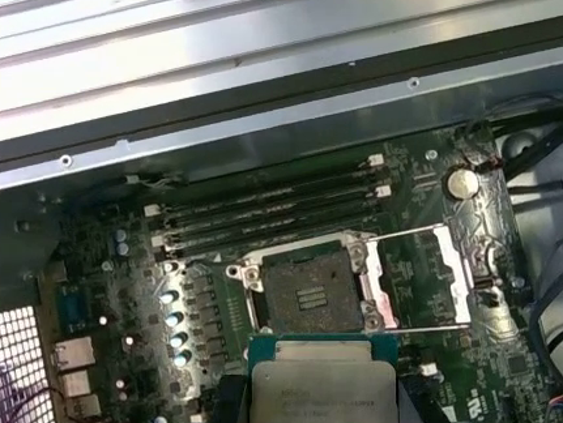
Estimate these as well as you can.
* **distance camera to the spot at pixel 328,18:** 37 centimeters
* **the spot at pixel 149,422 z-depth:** 34 centimeters
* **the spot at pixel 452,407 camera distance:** 34 centimeters
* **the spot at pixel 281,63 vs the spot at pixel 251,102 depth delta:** 17 centimeters
